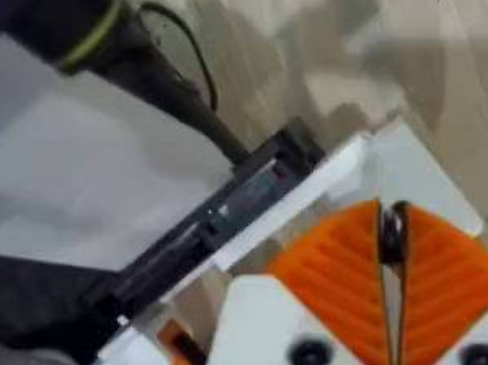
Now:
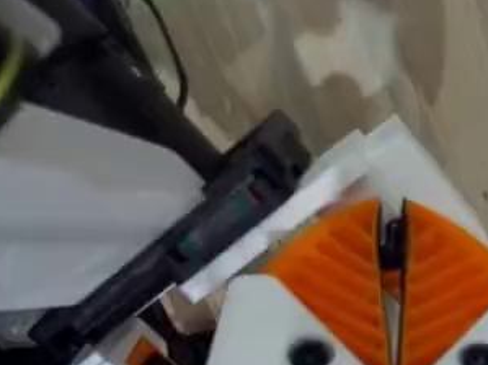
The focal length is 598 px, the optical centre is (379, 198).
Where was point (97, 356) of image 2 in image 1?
[132, 330]
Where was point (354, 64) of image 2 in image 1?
[361, 96]
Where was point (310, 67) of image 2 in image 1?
[321, 101]
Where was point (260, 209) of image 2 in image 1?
[282, 188]
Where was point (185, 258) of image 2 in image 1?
[216, 230]
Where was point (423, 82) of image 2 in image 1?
[423, 114]
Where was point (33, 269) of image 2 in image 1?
[93, 230]
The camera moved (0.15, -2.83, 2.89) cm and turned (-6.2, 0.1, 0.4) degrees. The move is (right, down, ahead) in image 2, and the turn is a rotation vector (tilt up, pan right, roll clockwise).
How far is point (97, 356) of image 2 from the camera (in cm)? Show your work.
In image 1: (132, 330)
Lens distortion: small
Corrected for the turn = (132, 330) rotated by (6.2, -0.1, -0.4) degrees = (136, 265)
Disparity in y = 265 - 356 = -91 px
Pixels from centre = 265 - 198 = 67 px
Depth = (focal length * move down - pixels from centre * move ahead) / disparity = (598 * (-2.83) - 67 * 2.89) / (-91) = (-1692.34 - 193.63) / (-91) = -1885.97 / (-91) = 20.7 cm
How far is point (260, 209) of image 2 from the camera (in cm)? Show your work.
In image 1: (282, 188)
Lens distortion: small
Corrected for the turn = (282, 188) rotated by (6.2, -0.1, -0.4) degrees = (280, 124)
Disparity in y = 124 - 209 = -85 px
Pixels from centre = 124 - 198 = -74 px
Depth = (focal length * move down - pixels from centre * move ahead) / disparity = (598 * (-2.83) - (-74) * 2.89) / (-85) = (-1692.34 - (-213.86)) / (-85) = -1478.48 / (-85) = 17.4 cm
